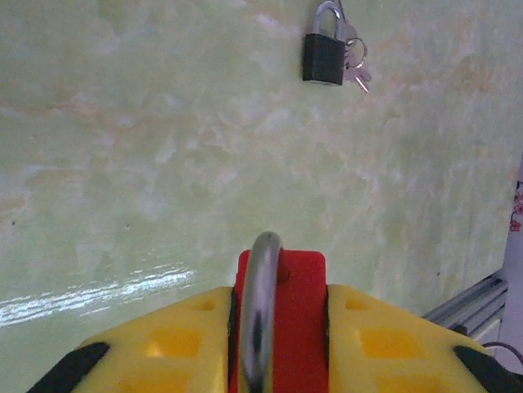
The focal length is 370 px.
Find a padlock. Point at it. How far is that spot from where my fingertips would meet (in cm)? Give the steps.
Where the fingertips would meet: at (278, 283), depth ≈ 9.5 cm
Padlock: at (323, 50), depth ≈ 22.3 cm
Forward = object depth − fingertip depth = 22.3 − 9.5 = 12.8 cm
Right of the fingertips ≈ 2.9 cm
Down from the fingertips ≈ -10.2 cm
Total distance = √(forward² + right² + down²) = √(12.8² + 2.9² + (-10.2)²) = 16.6 cm
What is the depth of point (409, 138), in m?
0.335
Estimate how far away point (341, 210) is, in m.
0.280
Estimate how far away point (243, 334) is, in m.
0.061
